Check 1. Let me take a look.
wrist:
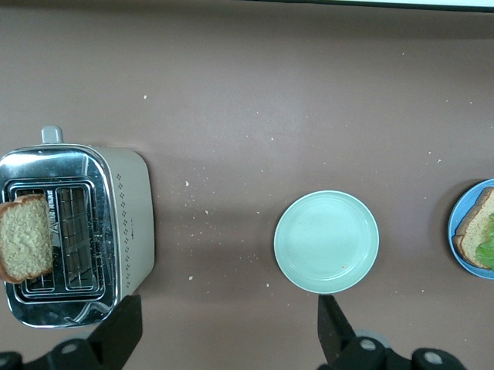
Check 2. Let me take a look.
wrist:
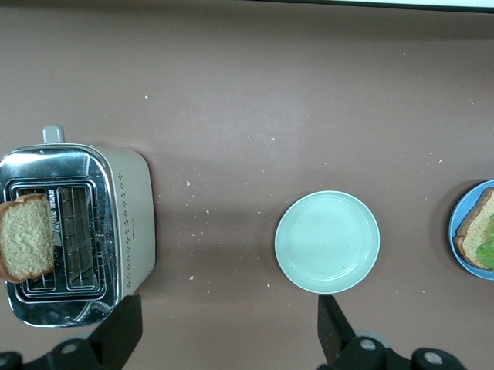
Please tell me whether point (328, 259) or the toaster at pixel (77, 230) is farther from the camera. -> Point (328, 259).
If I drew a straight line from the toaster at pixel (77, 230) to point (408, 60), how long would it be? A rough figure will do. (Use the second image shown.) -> 627 mm.
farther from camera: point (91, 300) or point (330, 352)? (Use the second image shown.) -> Point (91, 300).
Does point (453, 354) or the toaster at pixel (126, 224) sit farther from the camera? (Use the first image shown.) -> Point (453, 354).
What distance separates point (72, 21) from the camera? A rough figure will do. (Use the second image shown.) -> 535 mm.
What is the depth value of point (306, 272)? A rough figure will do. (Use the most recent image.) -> 581 mm.
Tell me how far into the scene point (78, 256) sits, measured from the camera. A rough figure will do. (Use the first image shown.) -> 414 mm.
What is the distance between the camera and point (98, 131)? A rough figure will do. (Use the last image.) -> 555 mm.
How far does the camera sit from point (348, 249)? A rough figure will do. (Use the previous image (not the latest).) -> 578 mm.
